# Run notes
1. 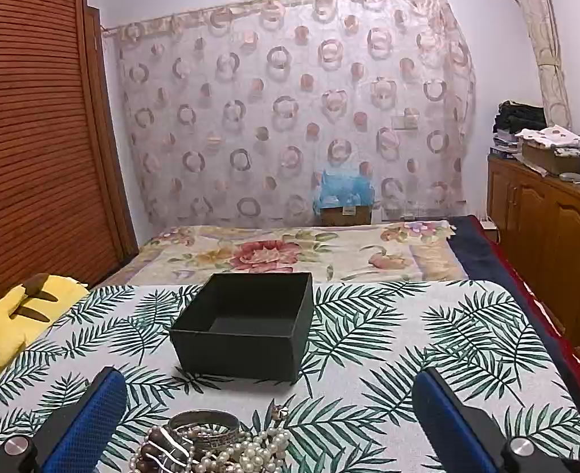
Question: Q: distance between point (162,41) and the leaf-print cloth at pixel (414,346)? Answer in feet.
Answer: About 7.9ft

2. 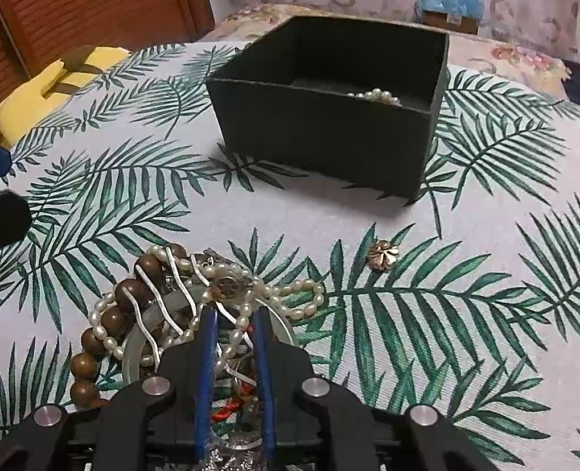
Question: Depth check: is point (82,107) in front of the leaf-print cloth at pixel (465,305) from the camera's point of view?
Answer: No

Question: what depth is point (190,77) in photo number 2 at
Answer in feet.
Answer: About 1.1ft

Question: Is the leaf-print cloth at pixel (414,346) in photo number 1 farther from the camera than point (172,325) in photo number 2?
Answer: Yes

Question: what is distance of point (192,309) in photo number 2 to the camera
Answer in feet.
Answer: About 0.5ft

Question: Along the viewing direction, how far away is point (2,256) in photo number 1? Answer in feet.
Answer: About 2.6ft

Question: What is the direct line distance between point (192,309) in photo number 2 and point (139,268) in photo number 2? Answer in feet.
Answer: About 0.1ft

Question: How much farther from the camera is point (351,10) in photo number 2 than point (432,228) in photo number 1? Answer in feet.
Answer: 1.0ft

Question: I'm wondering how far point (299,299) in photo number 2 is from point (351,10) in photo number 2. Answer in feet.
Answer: About 7.0ft

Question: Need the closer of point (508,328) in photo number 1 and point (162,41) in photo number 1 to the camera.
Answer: Point (508,328) in photo number 1

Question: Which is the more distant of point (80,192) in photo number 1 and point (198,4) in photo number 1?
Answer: Point (198,4) in photo number 1

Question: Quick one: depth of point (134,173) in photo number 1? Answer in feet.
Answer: About 7.7ft

